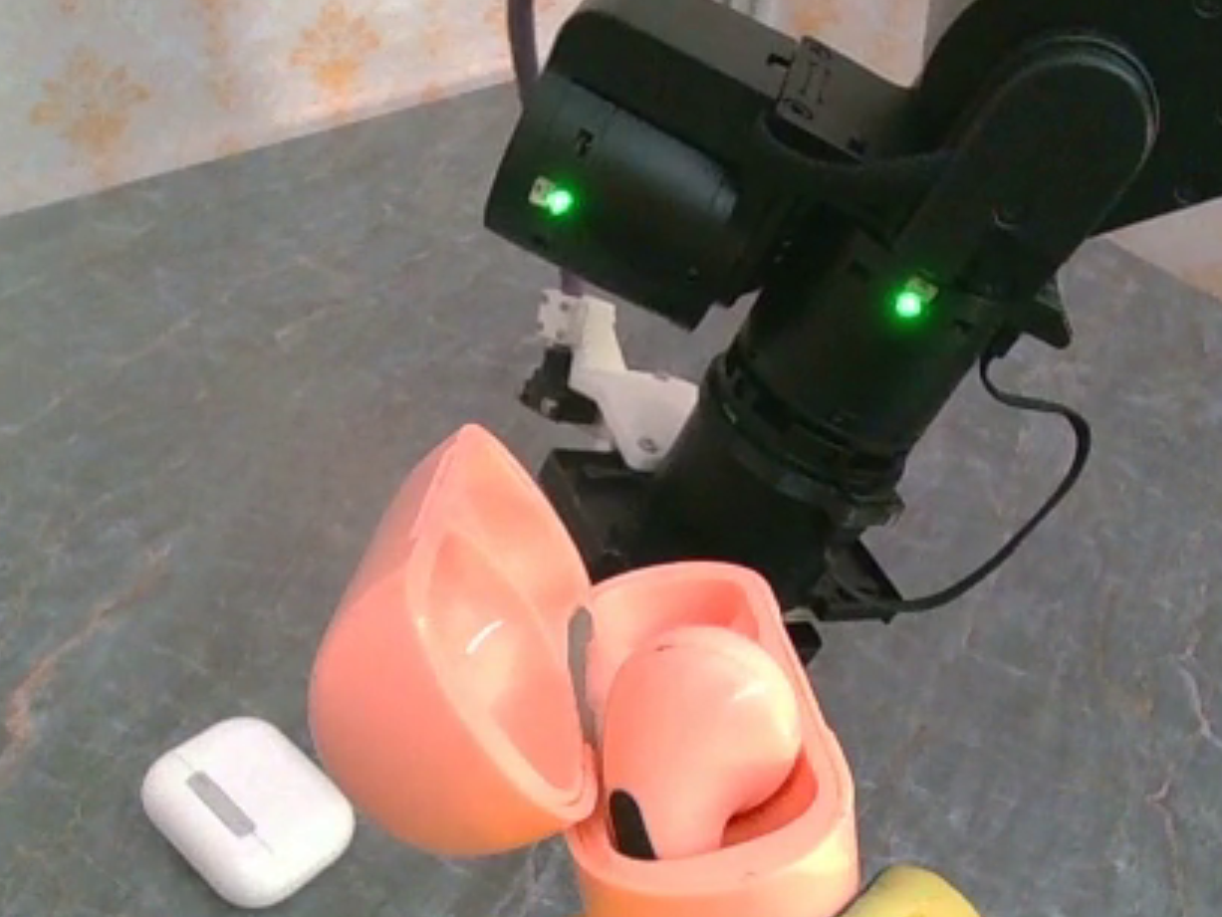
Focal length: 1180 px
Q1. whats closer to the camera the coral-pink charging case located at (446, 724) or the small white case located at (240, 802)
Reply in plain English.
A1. The coral-pink charging case, I think.

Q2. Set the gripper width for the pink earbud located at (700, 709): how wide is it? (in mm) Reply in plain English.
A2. Looks like 14 millimeters.

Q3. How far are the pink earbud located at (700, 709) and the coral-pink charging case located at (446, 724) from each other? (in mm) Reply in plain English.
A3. Just about 19 millimeters.

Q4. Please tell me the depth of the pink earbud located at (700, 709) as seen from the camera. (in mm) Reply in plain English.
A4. It's roughly 83 millimeters from the lens.

